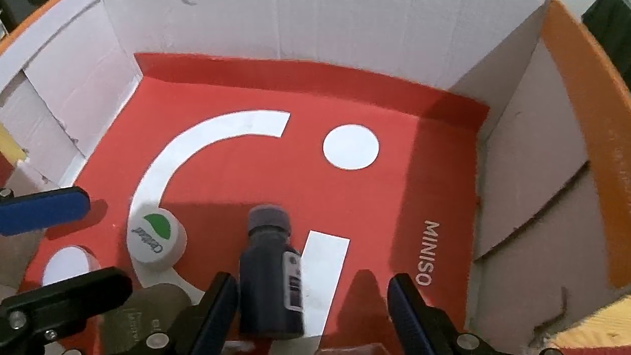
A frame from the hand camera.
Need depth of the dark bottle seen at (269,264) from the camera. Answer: 0.122 m.
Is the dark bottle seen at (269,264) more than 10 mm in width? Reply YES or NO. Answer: YES.
